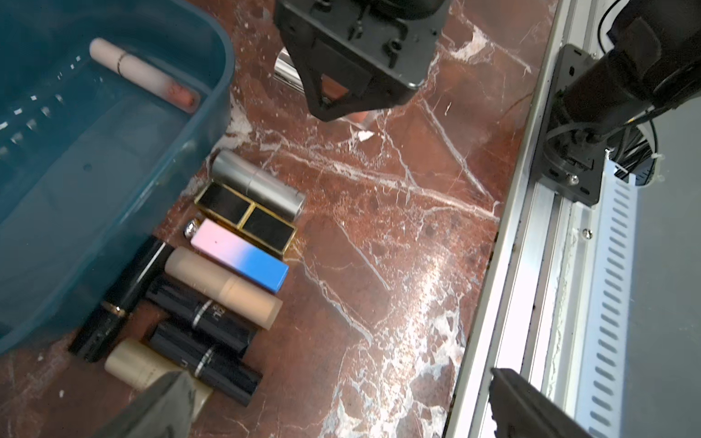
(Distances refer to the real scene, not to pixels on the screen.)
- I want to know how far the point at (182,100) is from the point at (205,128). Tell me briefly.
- I'd say 6.5 cm.
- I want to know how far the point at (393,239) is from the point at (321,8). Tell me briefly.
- I'd say 18.4 cm.
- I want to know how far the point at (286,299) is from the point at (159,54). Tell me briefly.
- I'd say 23.0 cm.
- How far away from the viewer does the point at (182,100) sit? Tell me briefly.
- That's 24.8 cm.
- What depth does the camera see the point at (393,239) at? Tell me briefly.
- Estimated at 26.8 cm.
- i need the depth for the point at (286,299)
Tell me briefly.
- About 23.5 cm from the camera.
